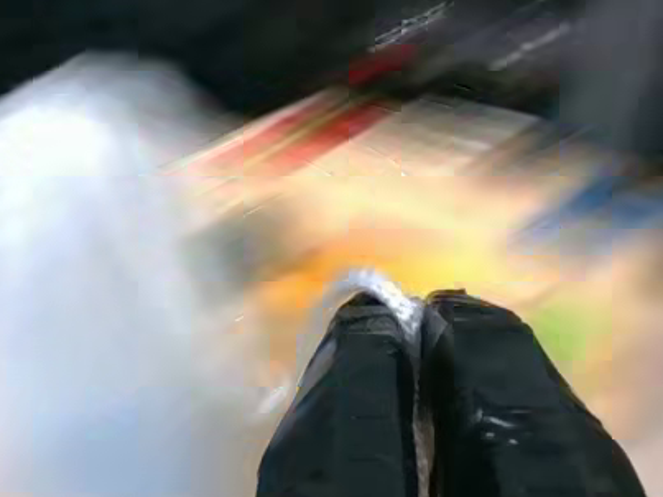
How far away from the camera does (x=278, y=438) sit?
64 mm

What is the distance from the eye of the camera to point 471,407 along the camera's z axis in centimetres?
6.5

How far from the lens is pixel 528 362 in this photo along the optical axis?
7.2cm

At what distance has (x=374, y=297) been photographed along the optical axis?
0.323ft

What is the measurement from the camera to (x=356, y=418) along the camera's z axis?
0.064m

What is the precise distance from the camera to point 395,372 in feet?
0.235

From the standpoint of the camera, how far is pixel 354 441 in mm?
62

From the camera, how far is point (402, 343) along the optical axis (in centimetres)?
8.2

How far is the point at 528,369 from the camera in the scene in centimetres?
7.0
